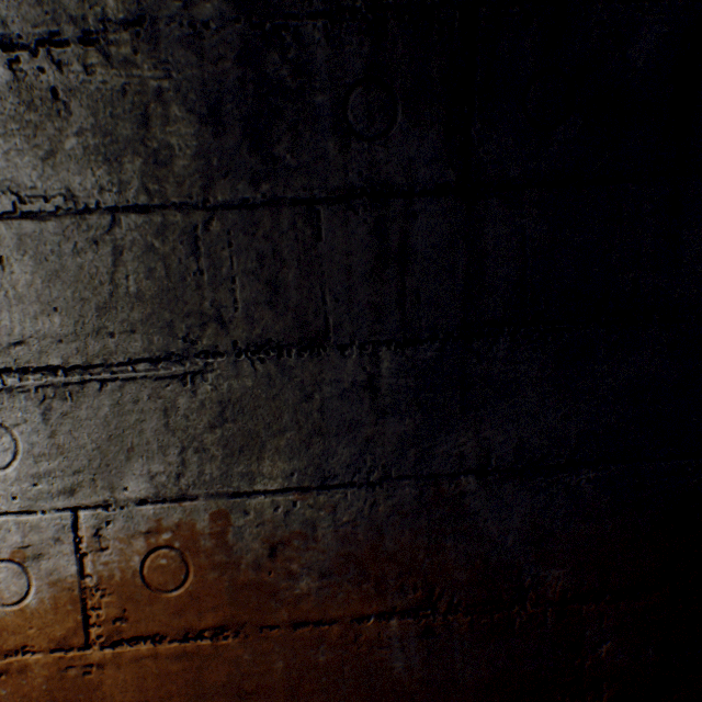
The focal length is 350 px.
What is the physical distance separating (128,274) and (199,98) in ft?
1.33

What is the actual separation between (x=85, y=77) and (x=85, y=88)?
2cm

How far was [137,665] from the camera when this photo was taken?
85 cm

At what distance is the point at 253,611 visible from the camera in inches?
33.4

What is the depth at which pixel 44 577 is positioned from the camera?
2.72 ft

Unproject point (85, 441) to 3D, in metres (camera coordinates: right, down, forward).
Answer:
(-0.62, 0.21, 0.82)

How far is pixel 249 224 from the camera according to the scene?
31.1 inches

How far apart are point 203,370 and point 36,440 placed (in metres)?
0.42

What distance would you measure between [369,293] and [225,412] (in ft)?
1.43

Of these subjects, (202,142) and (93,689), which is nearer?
(202,142)

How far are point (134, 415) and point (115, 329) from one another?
0.66 feet

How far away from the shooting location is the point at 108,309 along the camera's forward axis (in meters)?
0.80

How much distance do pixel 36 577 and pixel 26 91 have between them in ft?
3.52

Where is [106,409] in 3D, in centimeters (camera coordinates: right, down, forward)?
(-57, 14, 81)

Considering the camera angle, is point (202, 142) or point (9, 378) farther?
point (9, 378)

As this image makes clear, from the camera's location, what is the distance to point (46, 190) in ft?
2.50

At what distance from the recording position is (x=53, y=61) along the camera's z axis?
69 centimetres

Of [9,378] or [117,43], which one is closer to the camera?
[117,43]

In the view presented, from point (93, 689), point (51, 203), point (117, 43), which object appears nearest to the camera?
point (117, 43)

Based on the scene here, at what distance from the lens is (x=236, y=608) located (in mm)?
846

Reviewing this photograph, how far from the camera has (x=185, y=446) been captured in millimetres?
824

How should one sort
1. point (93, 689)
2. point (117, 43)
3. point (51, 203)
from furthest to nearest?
point (93, 689) > point (51, 203) > point (117, 43)

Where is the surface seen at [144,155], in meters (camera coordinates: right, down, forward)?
(-0.44, -0.42, 0.75)
